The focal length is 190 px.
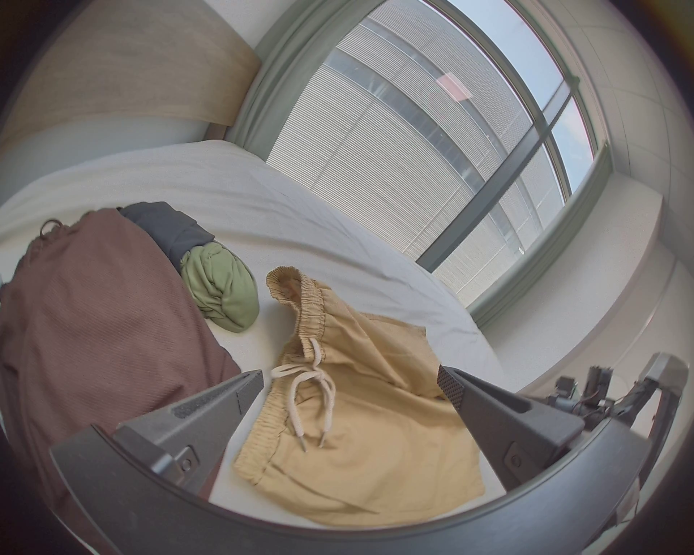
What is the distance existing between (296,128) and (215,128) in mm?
455

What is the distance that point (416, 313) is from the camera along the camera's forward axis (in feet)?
1.981

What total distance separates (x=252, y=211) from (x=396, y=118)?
108.8 cm

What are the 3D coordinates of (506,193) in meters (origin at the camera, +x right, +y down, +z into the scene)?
(1.246, -0.662, 1.110)

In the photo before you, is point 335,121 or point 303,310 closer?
point 303,310

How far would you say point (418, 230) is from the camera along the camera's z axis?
1345 millimetres

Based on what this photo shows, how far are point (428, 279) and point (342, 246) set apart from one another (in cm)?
77.2

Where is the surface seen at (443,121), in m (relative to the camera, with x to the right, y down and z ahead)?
(0.628, -1.012, 0.909)

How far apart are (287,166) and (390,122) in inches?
27.18

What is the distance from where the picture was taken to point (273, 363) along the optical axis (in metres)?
0.215

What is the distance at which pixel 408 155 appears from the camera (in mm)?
1040

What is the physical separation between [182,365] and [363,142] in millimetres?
1274

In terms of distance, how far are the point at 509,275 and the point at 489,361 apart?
1056 mm

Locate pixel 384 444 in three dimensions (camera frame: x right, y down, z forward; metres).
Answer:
(0.052, 0.233, 0.206)

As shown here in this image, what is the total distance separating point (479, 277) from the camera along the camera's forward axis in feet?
5.050

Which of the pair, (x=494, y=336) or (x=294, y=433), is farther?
(x=494, y=336)

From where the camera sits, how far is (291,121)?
0.883 m

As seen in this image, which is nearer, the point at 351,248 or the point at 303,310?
the point at 303,310

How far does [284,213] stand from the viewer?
536mm

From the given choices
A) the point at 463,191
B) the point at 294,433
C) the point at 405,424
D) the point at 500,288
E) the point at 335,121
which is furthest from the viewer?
the point at 500,288

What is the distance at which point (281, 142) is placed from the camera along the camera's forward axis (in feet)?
3.095

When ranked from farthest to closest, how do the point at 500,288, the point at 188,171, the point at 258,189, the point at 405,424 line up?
the point at 500,288
the point at 258,189
the point at 188,171
the point at 405,424

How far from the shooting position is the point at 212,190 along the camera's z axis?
1.258 ft
